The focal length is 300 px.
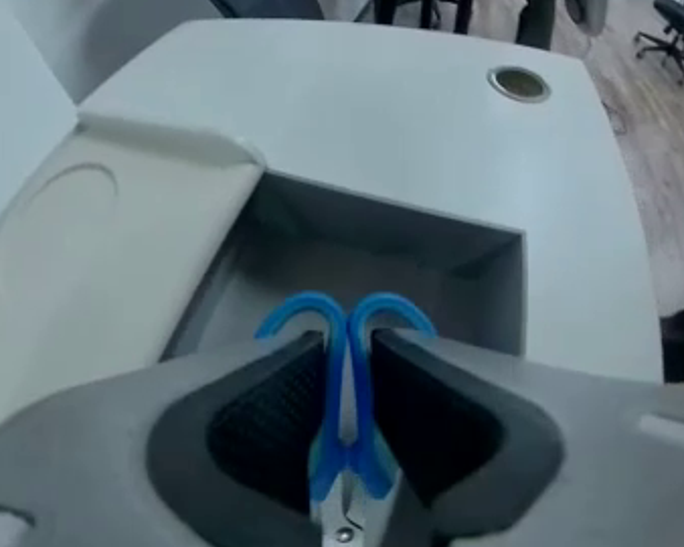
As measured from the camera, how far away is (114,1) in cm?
36.9

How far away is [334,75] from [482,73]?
149mm

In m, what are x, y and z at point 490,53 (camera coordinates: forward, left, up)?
(0.249, -0.163, 0.227)

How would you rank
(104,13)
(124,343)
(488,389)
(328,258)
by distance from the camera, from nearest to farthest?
(488,389), (124,343), (328,258), (104,13)

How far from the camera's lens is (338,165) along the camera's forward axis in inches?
8.37

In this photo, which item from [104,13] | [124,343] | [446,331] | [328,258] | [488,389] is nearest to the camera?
[488,389]

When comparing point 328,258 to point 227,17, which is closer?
point 328,258

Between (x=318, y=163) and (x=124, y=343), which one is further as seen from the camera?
(x=318, y=163)

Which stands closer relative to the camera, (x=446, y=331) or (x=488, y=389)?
(x=488, y=389)

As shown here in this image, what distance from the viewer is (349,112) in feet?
0.765

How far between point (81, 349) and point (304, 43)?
14.07 inches

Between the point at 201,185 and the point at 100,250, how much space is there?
55mm

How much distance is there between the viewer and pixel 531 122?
0.683 ft

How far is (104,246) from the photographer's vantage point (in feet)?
0.388

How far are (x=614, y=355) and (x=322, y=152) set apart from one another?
9.22 inches

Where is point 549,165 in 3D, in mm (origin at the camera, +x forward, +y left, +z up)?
(192, -157, 73)

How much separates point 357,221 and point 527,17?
153.0 centimetres

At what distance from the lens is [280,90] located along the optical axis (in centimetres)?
25.6

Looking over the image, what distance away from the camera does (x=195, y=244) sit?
0.118 m

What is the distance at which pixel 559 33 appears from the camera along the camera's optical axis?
4.117 feet

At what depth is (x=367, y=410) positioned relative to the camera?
0.120 meters

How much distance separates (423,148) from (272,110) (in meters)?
0.143

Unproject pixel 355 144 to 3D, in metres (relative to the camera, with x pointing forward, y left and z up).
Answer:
(0.218, -0.010, 0.098)
